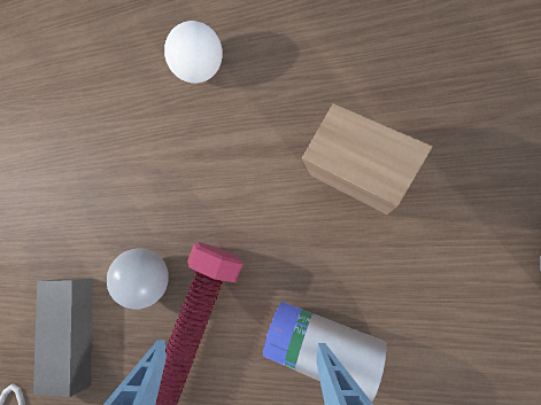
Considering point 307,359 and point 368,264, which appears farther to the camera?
point 368,264

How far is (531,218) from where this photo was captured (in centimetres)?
20.7

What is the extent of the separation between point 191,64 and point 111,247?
14.6cm

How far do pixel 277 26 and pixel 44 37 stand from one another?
8.36 inches

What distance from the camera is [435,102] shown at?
224 millimetres

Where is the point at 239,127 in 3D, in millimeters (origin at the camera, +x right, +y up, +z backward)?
(-23, 53, -248)

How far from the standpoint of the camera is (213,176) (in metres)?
0.248

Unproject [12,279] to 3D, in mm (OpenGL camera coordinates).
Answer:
(-214, -64, -274)

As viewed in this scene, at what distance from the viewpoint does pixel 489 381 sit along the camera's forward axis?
20.1 cm

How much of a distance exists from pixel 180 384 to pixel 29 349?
14.2 centimetres

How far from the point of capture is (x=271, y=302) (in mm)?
229

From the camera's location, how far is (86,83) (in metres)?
0.281

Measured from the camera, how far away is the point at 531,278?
0.203 m

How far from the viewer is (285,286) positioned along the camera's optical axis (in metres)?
0.229

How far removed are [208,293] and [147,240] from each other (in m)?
0.069
